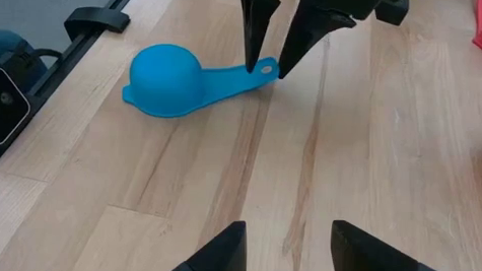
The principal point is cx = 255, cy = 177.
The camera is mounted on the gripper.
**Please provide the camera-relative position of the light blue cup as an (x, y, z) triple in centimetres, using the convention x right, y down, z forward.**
(-6.5, -7.0, 25.7)

